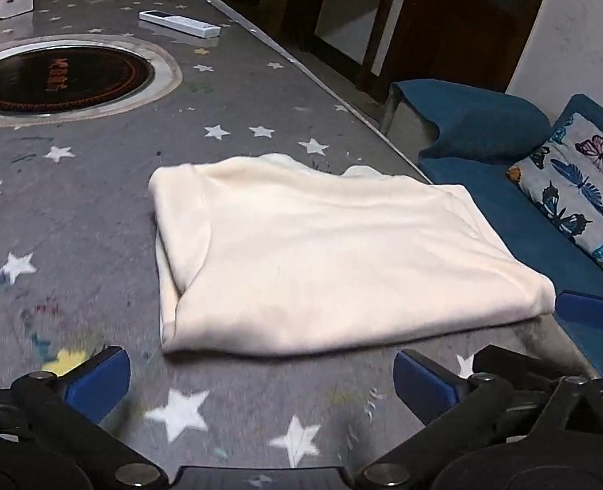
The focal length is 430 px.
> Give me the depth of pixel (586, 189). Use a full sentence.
Relative to the camera, pixel (586, 189) sits at a depth of 120.3 cm.
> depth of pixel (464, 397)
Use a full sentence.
In this image, the depth of pixel (464, 397) is roughly 9.3 cm.
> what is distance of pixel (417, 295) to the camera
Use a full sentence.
Pixel (417, 295) lies at roughly 24.4 cm from the camera.
